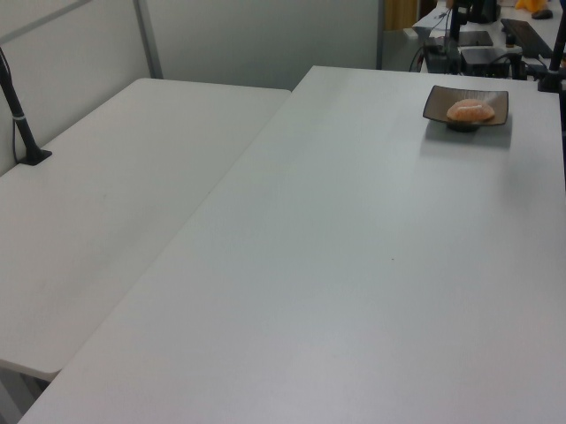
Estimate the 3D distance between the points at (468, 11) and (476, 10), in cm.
9.6
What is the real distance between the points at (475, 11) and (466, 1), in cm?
12.8
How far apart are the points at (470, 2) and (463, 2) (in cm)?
2.1
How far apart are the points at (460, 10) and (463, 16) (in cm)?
1.5
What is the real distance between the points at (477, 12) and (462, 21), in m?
0.099
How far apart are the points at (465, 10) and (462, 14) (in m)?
0.011
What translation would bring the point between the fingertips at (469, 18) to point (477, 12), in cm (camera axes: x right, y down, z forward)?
2.7, -2.1, 2.6
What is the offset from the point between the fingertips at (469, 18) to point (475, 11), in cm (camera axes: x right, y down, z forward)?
2.3, -2.4, 2.8
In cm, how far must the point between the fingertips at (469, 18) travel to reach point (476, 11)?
4.3
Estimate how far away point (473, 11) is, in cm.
119.6
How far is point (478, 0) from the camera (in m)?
1.179
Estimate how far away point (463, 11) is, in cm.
111.1
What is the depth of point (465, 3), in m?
1.086
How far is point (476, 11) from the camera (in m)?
1.194
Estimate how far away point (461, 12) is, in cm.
111.6
